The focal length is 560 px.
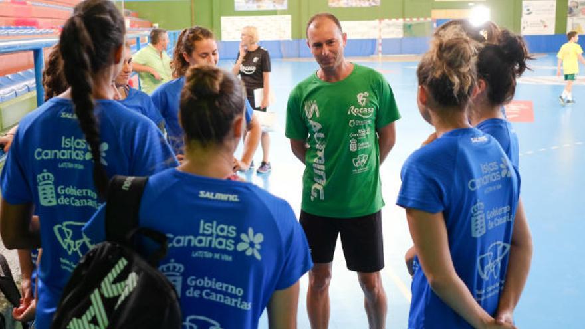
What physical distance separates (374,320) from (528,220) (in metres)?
2.80

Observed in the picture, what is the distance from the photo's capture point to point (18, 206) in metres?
1.79

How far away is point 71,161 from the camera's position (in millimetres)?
1688

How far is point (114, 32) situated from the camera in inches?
66.0

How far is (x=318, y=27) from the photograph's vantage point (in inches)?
124

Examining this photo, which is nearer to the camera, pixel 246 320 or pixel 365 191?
pixel 246 320

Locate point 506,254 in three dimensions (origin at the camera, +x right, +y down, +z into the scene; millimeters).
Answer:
(711, 298, 1868)

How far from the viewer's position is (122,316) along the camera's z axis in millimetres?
1283

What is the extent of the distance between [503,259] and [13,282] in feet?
6.26

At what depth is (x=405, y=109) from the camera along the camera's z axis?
12.2 meters

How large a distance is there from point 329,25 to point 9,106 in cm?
193

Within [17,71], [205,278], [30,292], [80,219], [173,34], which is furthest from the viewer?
[173,34]

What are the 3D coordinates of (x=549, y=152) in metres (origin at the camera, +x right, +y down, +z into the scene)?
(3.69, -0.17, 8.07)

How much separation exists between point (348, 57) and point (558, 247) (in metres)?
22.9

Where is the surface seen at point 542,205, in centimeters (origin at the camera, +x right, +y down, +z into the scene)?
(260, 43, 584)

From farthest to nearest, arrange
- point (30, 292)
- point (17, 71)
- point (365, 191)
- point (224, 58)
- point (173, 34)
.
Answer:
1. point (224, 58)
2. point (173, 34)
3. point (17, 71)
4. point (365, 191)
5. point (30, 292)

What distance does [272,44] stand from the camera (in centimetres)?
2747

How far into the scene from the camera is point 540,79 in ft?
55.9

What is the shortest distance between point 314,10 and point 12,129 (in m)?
26.1

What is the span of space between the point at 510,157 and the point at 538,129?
830cm

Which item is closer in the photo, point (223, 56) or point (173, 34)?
point (173, 34)

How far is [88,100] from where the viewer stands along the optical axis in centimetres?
161

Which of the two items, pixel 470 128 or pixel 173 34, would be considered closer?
pixel 470 128
